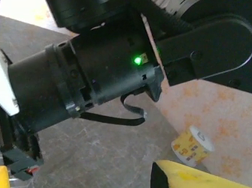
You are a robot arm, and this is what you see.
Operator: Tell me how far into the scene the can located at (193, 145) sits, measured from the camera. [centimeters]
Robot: About 71.0 cm.
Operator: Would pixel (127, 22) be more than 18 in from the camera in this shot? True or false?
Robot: False.
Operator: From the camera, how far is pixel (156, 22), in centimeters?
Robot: About 18.6 cm.
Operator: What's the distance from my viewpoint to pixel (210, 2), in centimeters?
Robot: About 18.3 cm.
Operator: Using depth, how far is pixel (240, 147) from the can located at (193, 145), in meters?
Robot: About 0.157 m.
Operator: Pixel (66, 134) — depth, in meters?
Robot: About 0.500 m.
